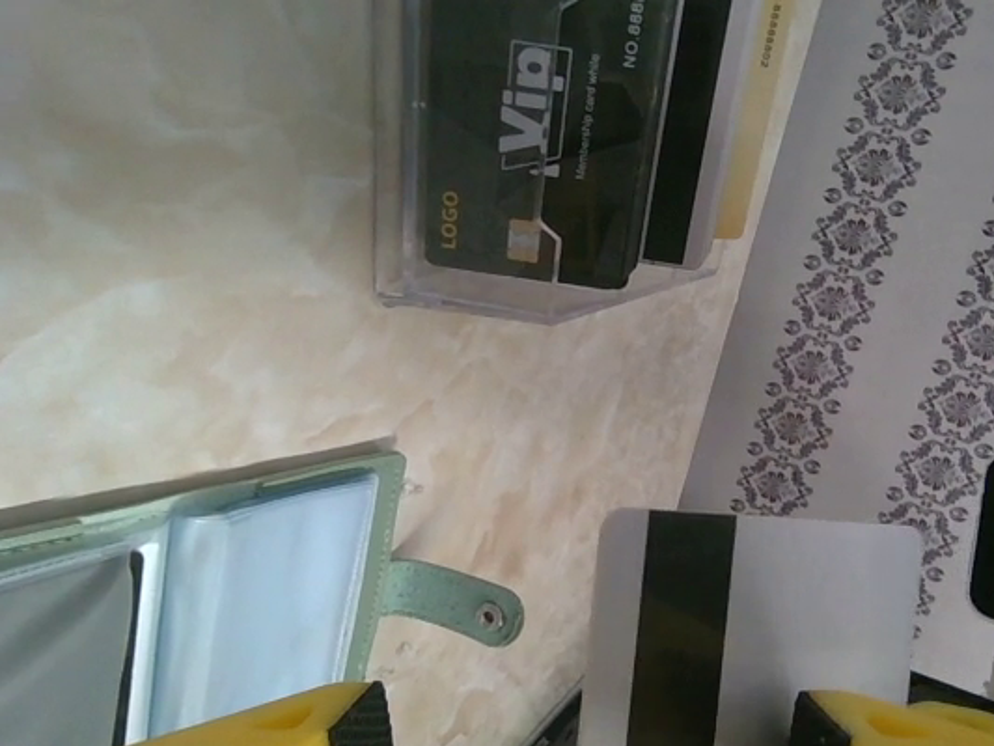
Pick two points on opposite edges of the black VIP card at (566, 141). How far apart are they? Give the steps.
Actual span: about 6.0 cm
Edges: (424, 136), (657, 145)
Span in the image = sqrt((657 - 424)^2 + (145 - 136)^2) = 233 px
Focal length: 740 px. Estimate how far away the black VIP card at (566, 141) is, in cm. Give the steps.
Depth = focal length * actual span / span in the image = 740 * 6.0 / 233 = 19.1 cm
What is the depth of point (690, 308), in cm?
50.2
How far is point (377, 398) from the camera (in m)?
0.217
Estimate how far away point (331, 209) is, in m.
0.177
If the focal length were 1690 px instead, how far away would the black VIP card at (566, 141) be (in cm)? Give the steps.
Depth = focal length * actual span / span in the image = 1690 * 6.0 / 233 = 43.5 cm
